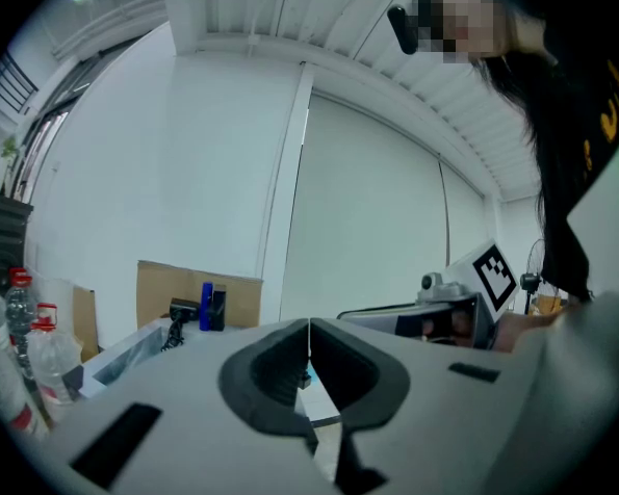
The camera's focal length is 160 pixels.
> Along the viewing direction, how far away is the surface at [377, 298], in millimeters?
1063 millimeters from the camera.
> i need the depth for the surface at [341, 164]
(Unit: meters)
I'd estimate 1.062 meters.
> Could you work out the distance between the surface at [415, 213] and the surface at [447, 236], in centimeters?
Estimated: 61.9 centimeters.
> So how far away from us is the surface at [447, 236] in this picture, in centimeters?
Looks like 141.7 centimeters.
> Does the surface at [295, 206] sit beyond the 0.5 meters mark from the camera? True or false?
true
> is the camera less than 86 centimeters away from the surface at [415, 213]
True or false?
false
